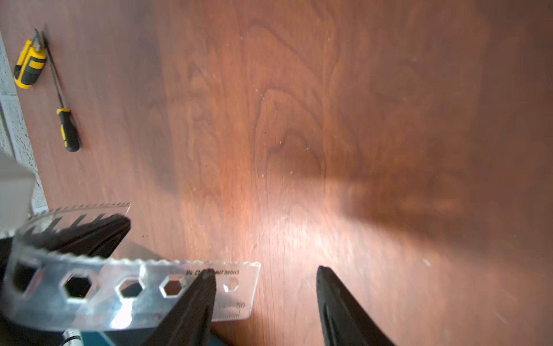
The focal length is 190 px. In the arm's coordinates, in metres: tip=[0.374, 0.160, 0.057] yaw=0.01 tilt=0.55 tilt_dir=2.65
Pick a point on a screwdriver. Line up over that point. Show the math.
Screwdriver: at (70, 135)
Where the gripper would land: (301, 236)
Offset right in the picture ~ -0.352 m
Offset up in the picture ~ 0.058 m
Picture right, in the arm's axes = (cos(yaw), sin(yaw)) = (cos(0.01), sin(0.01)) = (1.000, 0.010)
Picture up, in the arm's axes = (-sin(yaw), cos(yaw)) = (-0.010, 1.000)
Move = offset right * picture right + offset up * picture up = -0.352 * (1.000, 0.010) + 0.058 * (-0.010, 1.000) = (-0.353, 0.054) m
New position = tip + move = (0.374, 0.160) + (-0.353, 0.054) = (0.021, 0.214) m
Length of the move = sqrt((-0.353)**2 + 0.054**2) = 0.357 m
Lined up before moving (within 0.02 m)? 0.357 >= 0.02, so no
